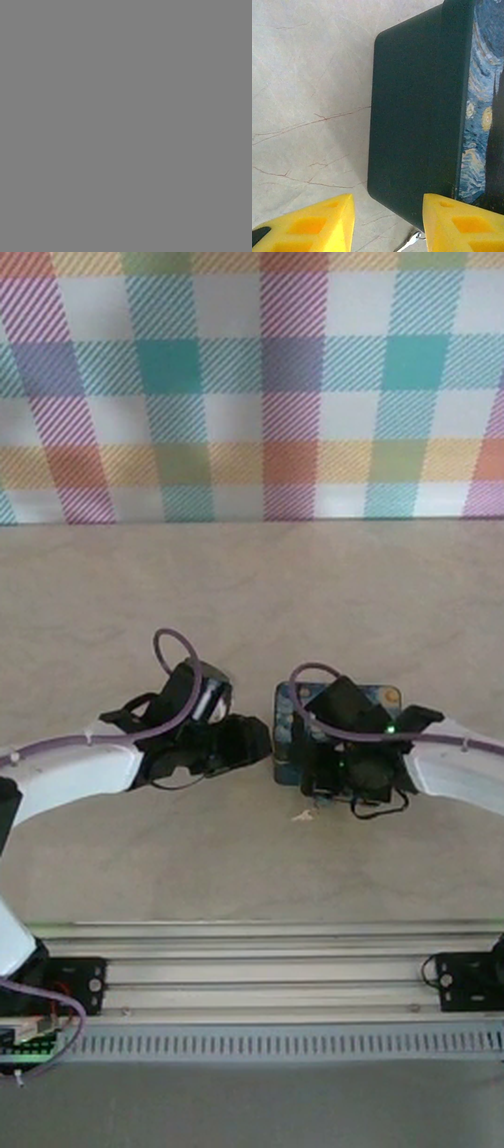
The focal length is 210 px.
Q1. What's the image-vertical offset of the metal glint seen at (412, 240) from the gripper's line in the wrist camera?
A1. Down: 10.0 centimeters

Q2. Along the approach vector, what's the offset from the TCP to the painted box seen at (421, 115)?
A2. About 3.0 centimeters

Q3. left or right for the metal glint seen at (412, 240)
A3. Right

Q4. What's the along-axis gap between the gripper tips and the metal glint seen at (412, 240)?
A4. About 5.2 centimeters

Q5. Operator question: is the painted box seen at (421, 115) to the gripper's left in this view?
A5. No

